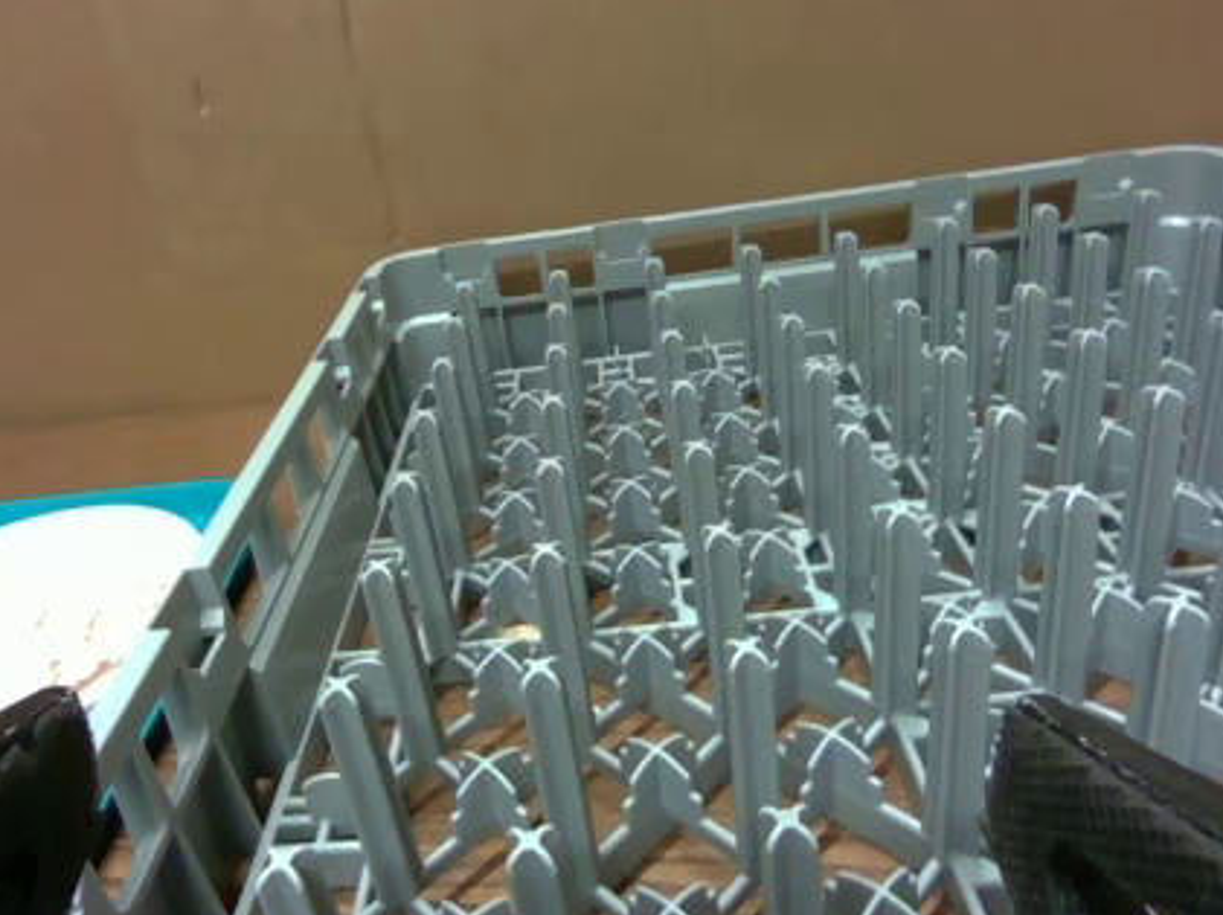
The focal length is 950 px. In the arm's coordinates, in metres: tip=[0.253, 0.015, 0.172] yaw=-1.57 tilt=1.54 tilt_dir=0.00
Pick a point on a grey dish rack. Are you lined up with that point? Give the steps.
Grey dish rack: pixel (745, 483)
Going straight down, the gripper lands: below the picture
Gap right in the picture ≈ 0.068 m
Gap up in the picture ≈ 0.294 m
Picture right, in the arm's axes = (cos(yaw), sin(yaw)) = (cos(-1.57), sin(-1.57)) = (0.001, -1.000)
Picture up, in the arm's axes = (-sin(yaw), cos(yaw)) = (1.000, 0.001)
Move = gap right × picture right + gap up × picture up = 0.068 × (0.001, -1.000) + 0.294 × (1.000, 0.001) = (0.294, -0.068) m
Goal = tip + move = (0.253, 0.015) + (0.294, -0.068) = (0.547, -0.053) m
Distance to move = √(0.294² + (-0.068)²) = 0.302 m
Lined up (within 0.02 m)? 0.302 ≥ 0.02, so no
